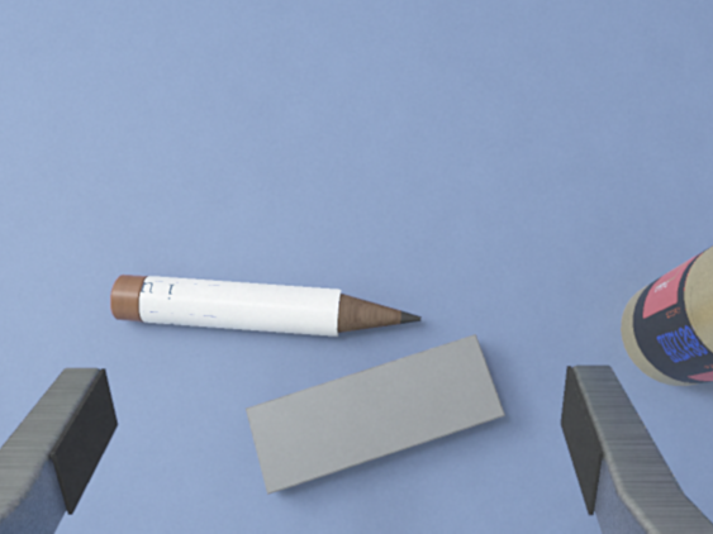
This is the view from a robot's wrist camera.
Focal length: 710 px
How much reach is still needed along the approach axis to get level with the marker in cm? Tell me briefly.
Around 14.9 cm to go.
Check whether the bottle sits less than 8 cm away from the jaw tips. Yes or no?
no
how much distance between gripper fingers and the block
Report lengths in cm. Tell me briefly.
16.4 cm away.
